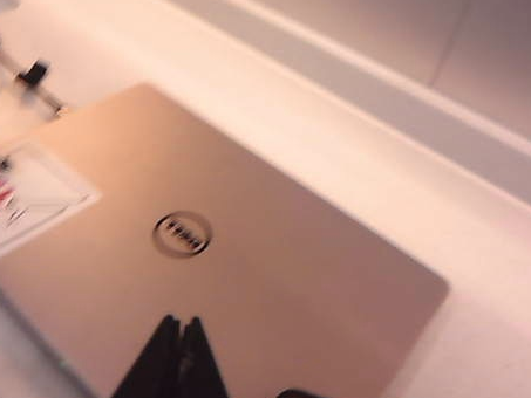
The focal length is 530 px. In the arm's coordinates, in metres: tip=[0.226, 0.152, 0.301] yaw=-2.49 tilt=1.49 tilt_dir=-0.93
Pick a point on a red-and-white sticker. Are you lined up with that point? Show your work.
Red-and-white sticker: at (6, 194)
Spot straight below the gripper: below the picture
Gap right in the picture ≈ -0.124 m
Gap up in the picture ≈ 0.224 m
Picture right, in the arm's axes = (cos(yaw), sin(yaw)) = (cos(-2.49), sin(-2.49)) = (-0.795, -0.606)
Picture up, in the arm's axes = (-sin(yaw), cos(yaw)) = (0.606, -0.795)
Move = gap right × picture right + gap up × picture up = -0.124 × (-0.795, -0.606) + 0.224 × (0.606, -0.795) = (0.234, -0.103) m
New position = tip + move = (0.226, 0.152) + (0.234, -0.103) = (0.460, 0.049) m
Distance to move = √(0.234² + (-0.103)²) = 0.256 m
Lined up (within 0.02 m)? 0.256 ≥ 0.02, so no
